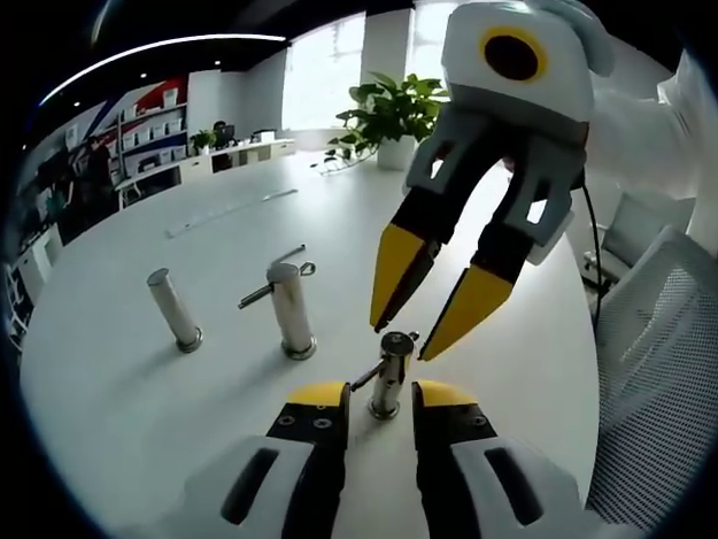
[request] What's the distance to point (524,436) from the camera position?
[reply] It's about 10.0 cm away.
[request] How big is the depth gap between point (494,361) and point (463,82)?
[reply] 6.9 cm, approximately.
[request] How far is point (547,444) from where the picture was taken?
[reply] Roughly 8.9 cm from the viewpoint.
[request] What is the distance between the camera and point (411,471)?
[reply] 9.3 cm from the camera.
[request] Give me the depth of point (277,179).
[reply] It's roughly 61.3 cm from the lens.
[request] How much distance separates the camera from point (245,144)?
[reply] That's 289.4 cm.
